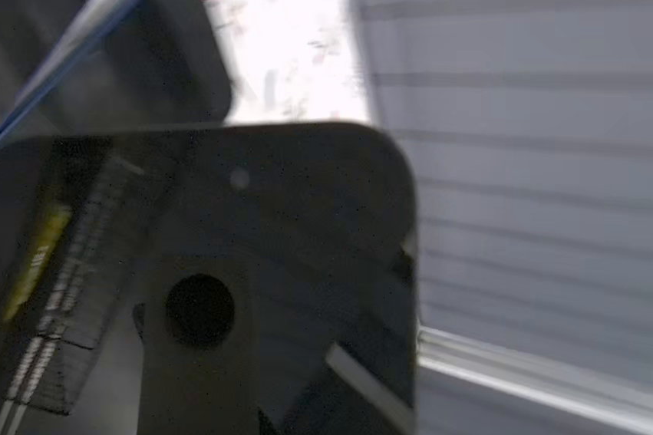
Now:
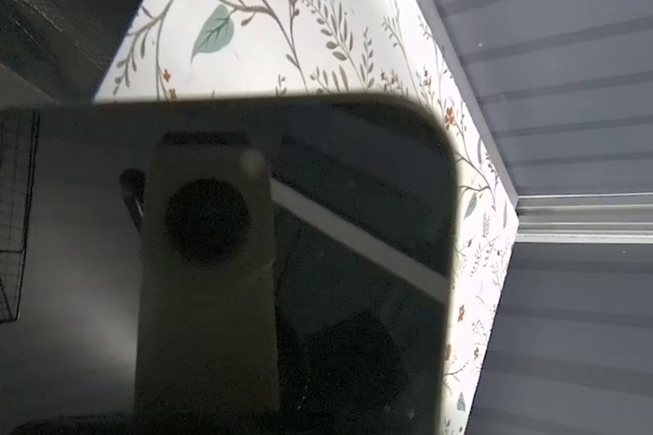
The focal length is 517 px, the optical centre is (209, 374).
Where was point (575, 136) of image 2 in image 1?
[468, 296]
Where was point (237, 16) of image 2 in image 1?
hidden
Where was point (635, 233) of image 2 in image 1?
[499, 380]
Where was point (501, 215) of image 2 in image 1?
hidden
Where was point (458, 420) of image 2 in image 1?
out of view
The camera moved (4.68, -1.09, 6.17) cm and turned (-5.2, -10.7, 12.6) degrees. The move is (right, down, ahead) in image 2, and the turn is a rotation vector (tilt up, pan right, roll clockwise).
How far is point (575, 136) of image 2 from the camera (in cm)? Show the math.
Same point in image 1: (468, 296)
Lens distortion: small, but non-square pixels can throw off triangulation
Estimated depth ≈ 50.1 cm
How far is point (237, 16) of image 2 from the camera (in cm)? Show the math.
Same point in image 1: hidden, so can't triangulate
Estimated depth ≈ 24.1 cm
